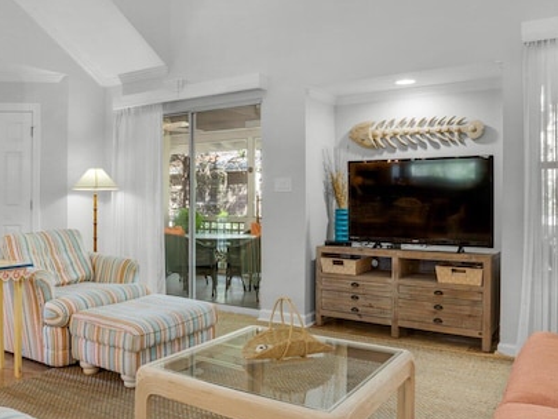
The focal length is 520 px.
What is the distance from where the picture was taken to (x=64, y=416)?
2.48 metres

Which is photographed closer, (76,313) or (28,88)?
(76,313)

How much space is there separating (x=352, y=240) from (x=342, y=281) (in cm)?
41

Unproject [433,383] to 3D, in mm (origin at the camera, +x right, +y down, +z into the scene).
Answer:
(896, 1021, 3149)

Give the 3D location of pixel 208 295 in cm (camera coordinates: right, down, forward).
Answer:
(-72, 87, 521)

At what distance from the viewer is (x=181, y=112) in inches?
205

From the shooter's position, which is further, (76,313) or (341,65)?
(341,65)

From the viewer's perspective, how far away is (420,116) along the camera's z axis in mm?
4588

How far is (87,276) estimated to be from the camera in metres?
3.92

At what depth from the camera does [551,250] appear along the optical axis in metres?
3.55

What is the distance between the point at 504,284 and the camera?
378 centimetres

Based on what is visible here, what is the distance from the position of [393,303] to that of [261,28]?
8.65 ft

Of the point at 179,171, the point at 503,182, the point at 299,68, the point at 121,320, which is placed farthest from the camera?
the point at 179,171

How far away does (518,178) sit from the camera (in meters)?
3.70

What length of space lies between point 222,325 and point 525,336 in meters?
2.29

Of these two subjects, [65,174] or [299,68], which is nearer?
[299,68]

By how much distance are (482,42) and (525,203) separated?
45.7 inches

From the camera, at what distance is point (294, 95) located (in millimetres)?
4494

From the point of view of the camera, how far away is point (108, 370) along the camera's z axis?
313 cm

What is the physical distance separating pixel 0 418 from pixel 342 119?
158 inches

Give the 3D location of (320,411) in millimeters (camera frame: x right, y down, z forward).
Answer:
(128, 642, 1679)

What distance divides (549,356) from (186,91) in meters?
3.84

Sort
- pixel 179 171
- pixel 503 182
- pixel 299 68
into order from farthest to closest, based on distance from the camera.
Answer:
pixel 179 171, pixel 299 68, pixel 503 182
